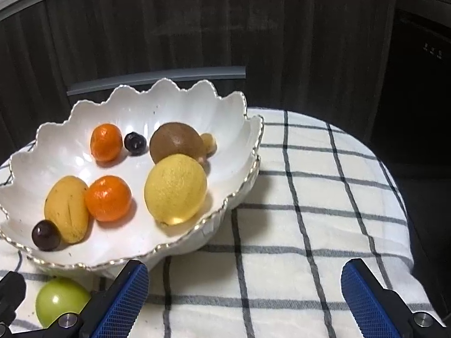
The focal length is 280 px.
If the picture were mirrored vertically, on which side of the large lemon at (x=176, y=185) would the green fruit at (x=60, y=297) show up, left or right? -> left
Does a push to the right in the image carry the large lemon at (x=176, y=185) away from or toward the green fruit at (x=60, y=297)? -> away from
